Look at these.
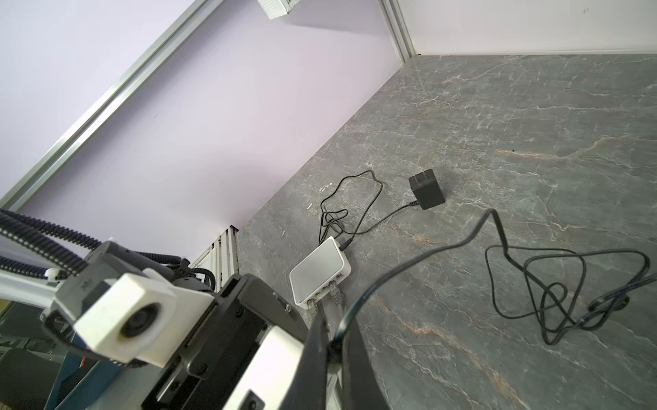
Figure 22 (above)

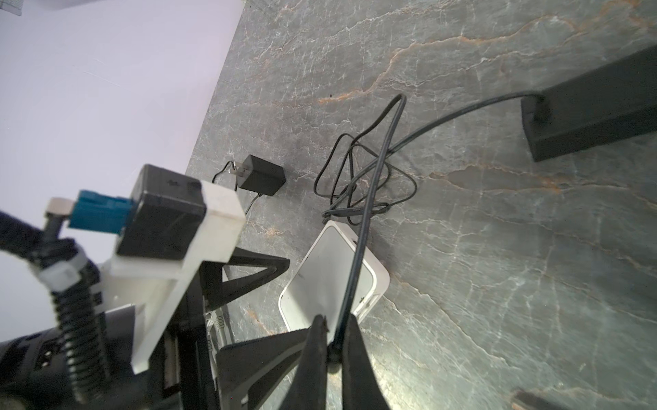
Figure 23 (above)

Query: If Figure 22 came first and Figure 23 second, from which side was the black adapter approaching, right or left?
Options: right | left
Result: right
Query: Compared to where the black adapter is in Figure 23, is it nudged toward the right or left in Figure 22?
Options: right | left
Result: right
